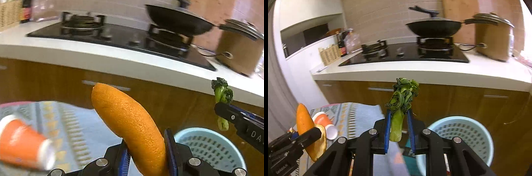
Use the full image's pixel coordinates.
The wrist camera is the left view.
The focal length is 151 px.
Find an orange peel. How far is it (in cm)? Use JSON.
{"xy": [134, 130], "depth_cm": 9.4}
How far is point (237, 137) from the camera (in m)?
0.641
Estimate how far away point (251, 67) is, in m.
0.599
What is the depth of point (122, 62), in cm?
38.6
